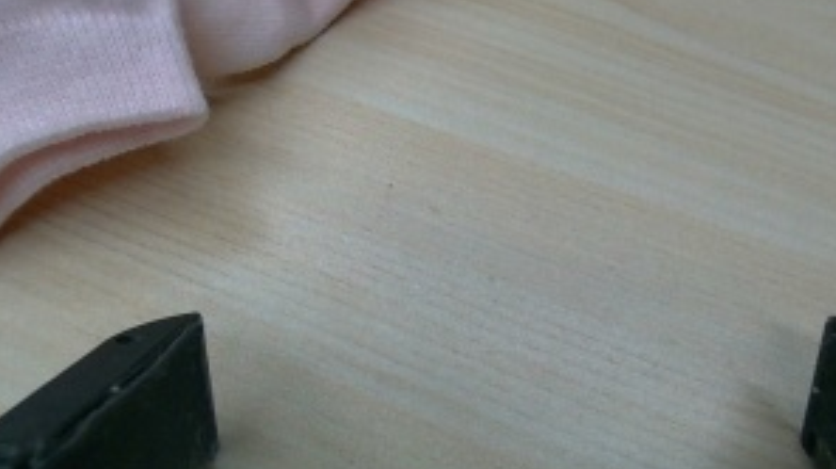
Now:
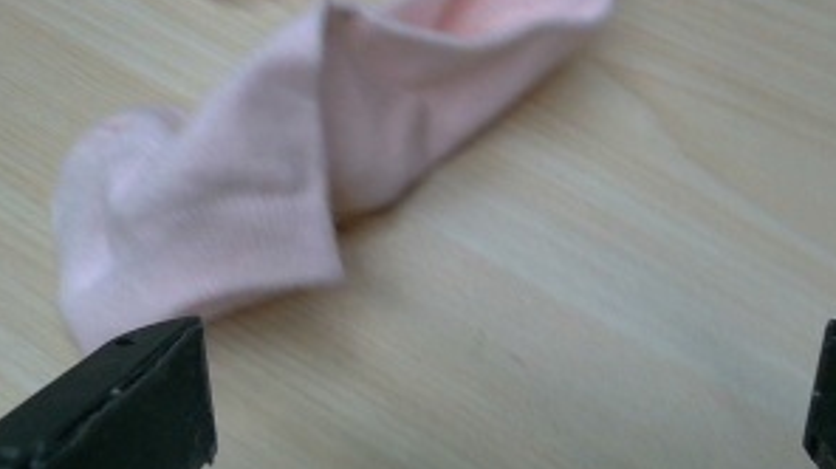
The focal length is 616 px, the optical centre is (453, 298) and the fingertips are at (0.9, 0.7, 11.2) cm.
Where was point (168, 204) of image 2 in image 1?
out of view
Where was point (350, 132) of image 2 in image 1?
out of view
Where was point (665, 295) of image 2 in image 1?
[598, 126]
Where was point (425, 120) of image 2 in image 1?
out of view
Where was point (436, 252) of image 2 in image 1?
[330, 113]
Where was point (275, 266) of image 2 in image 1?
[115, 97]
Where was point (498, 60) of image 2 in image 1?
out of view
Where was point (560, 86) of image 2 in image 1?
out of view
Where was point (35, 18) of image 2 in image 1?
out of view
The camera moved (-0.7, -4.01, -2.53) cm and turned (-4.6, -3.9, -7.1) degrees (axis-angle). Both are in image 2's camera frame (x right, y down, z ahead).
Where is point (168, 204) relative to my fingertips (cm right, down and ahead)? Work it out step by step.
In image 1: out of view, so can't triangulate
Depth ≈ 12.4 cm
Right of the camera = (x - centre x) * depth / focal length = (168 - 453) * 12.4 / 616 = -5.7 cm
Down from the camera = (y - centre y) * depth / focal length = (204 - 298) * 12.4 / 616 = -1.9 cm
From the fingertips = (right, down, depth) - fingertips = (-5.7, -1.9, 12.4) - (0.9, 0.7, 11.2) = (-6.6, -2.6, 1.2) cm
Would the fingertips close on that exact spot? no
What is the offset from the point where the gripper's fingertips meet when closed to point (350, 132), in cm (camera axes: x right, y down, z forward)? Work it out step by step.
In image 1: out of view, so can't triangulate
Depth ≈ 14.1 cm
Right of the camera = (x - centre x) * depth / focal length = (350 - 453) * 14.1 / 616 = -2.4 cm
Down from the camera = (y - centre y) * depth / focal length = (132 - 298) * 14.1 / 616 = -3.8 cm
From the fingertips = (right, down, depth) - fingertips = (-2.4, -3.8, 14.1) - (0.9, 0.7, 11.2) = (-3.3, -4.5, 2.9) cm
Would the fingertips close on that exact spot? no
